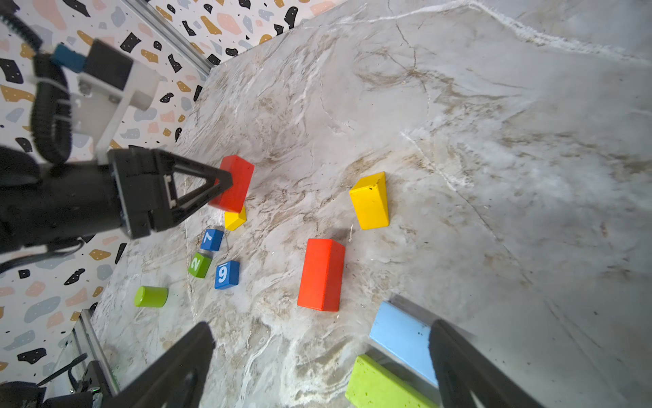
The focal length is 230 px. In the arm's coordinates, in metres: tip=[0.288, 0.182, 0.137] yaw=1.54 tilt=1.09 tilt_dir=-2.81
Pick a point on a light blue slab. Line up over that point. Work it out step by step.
Light blue slab: pixel (399, 332)
Where the gripper would land: (398, 335)
Gap right in the image ≈ 0.001 m
Gap up in the image ≈ 0.002 m
Image right, in the arm's axes = (cos(yaw), sin(yaw)) = (cos(1.54), sin(1.54)) = (0.031, 1.000)
Image up, in the arm's axes = (-sin(yaw), cos(yaw)) = (-1.000, 0.031)
Move = gap right * image right + gap up * image up = 0.001 * (0.031, 1.000) + 0.002 * (-1.000, 0.031) = (-0.002, 0.001) m
New position = tip + move = (0.288, 0.182) + (-0.002, 0.001) = (0.286, 0.183) m
Length of the move = sqrt((-0.002)^2 + 0.001^2) = 0.002 m
Lined up before the move (within 0.02 m)? 0.002 < 0.02, so yes
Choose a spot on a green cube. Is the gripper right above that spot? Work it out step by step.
Green cube: pixel (377, 388)
Where the gripper would land: (398, 335)
Gap right in the image ≈ -0.022 m
Gap up in the image ≈ -0.032 m
Image right, in the arm's axes = (cos(yaw), sin(yaw)) = (cos(1.54), sin(1.54)) = (0.031, 1.000)
Image up, in the arm's axes = (-sin(yaw), cos(yaw)) = (-1.000, 0.031)
Move = gap right * image right + gap up * image up = -0.022 * (0.031, 1.000) + (-0.032) * (-1.000, 0.031) = (0.031, -0.023) m
New position = tip + move = (0.288, 0.182) + (0.031, -0.023) = (0.319, 0.159) m
Length of the move = sqrt(0.031^2 + (-0.023)^2) = 0.039 m
Lined up (within 0.02 m)? 0.039 >= 0.02, so no
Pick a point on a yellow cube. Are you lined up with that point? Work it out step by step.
Yellow cube: pixel (367, 193)
Where the gripper would land: (398, 335)
Gap right in the image ≈ -0.005 m
Gap up in the image ≈ 0.112 m
Image right, in the arm's axes = (cos(yaw), sin(yaw)) = (cos(1.54), sin(1.54)) = (0.031, 1.000)
Image up, in the arm's axes = (-sin(yaw), cos(yaw)) = (-1.000, 0.031)
Move = gap right * image right + gap up * image up = -0.005 * (0.031, 1.000) + 0.112 * (-1.000, 0.031) = (-0.112, -0.002) m
New position = tip + move = (0.288, 0.182) + (-0.112, -0.002) = (0.176, 0.180) m
Length of the move = sqrt((-0.112)^2 + (-0.002)^2) = 0.112 m
Lined up (within 0.02 m)? 0.112 >= 0.02, so no
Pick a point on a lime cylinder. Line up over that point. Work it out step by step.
Lime cylinder: pixel (150, 295)
Where the gripper would land: (398, 335)
Gap right in the image ≈ -0.389 m
Gap up in the image ≈ 0.059 m
Image right, in the arm's axes = (cos(yaw), sin(yaw)) = (cos(1.54), sin(1.54)) = (0.031, 1.000)
Image up, in the arm's axes = (-sin(yaw), cos(yaw)) = (-1.000, 0.031)
Move = gap right * image right + gap up * image up = -0.389 * (0.031, 1.000) + 0.059 * (-1.000, 0.031) = (-0.071, -0.387) m
New position = tip + move = (0.288, 0.182) + (-0.071, -0.387) = (0.217, -0.205) m
Length of the move = sqrt((-0.071)^2 + (-0.387)^2) = 0.393 m
Lined up before the move (within 0.02 m)? 0.393 >= 0.02, so no
